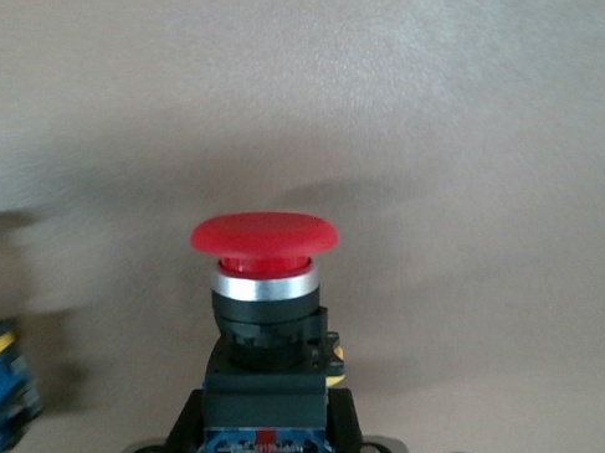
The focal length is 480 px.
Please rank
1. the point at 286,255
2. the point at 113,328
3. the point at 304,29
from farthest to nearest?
the point at 113,328, the point at 304,29, the point at 286,255

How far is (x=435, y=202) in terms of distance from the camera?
16.7cm

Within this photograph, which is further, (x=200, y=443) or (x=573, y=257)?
(x=573, y=257)

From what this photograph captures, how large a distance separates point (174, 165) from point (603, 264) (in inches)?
6.18

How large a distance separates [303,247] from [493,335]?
95 mm

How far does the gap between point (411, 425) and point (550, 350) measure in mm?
60

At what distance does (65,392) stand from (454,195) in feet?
0.53

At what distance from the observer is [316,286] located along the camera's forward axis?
0.13 metres

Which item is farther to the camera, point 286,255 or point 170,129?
point 170,129

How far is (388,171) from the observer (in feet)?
0.54

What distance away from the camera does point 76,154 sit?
16.1 cm

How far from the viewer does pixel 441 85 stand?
159mm

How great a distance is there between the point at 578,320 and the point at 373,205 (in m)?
0.09

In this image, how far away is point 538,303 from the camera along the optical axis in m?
0.18

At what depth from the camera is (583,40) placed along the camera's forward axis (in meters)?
0.16

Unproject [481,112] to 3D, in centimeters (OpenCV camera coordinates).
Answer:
(6.0, -3.8, 16.1)

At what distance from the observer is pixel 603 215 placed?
0.17m

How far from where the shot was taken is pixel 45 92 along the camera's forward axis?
0.16 metres

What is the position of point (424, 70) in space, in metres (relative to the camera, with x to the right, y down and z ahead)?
(0.040, -0.051, 0.158)

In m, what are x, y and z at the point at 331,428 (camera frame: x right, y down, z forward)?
(0.008, 0.058, 0.136)

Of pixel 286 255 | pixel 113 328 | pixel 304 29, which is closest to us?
pixel 286 255

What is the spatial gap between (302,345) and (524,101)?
4.29 inches
